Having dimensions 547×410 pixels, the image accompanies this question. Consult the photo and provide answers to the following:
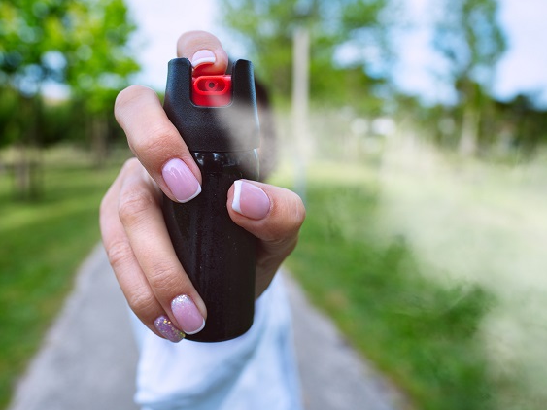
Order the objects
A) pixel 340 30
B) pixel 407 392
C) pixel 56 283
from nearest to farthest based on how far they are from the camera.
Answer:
pixel 407 392, pixel 56 283, pixel 340 30

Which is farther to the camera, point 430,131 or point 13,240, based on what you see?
point 430,131

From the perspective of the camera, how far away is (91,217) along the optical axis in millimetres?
10480

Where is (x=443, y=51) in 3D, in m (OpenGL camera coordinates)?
(7.59, 6.96, -19.02)

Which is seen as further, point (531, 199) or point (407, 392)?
point (531, 199)

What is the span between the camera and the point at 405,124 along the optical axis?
96.2 feet

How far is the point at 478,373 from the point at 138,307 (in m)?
3.72

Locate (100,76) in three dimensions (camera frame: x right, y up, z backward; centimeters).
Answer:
(-581, 430, -1245)

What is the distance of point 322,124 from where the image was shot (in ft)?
98.9

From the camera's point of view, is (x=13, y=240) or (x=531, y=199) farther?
(x=531, y=199)

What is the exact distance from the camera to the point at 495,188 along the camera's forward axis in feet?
50.5

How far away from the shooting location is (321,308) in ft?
16.3

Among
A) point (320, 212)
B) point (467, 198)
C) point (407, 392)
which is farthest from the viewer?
point (467, 198)

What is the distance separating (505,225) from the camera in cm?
906

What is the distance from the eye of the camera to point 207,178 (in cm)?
74

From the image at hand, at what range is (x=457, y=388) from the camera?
3.38 meters

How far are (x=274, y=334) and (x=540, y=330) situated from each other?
3.78 meters

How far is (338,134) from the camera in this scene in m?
35.7

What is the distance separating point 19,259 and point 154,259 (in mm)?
7482

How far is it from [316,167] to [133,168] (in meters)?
25.5

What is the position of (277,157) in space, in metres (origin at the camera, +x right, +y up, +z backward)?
(0.02, 0.37, -3.11)

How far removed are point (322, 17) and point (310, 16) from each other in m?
0.93

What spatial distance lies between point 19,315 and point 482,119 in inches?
1039
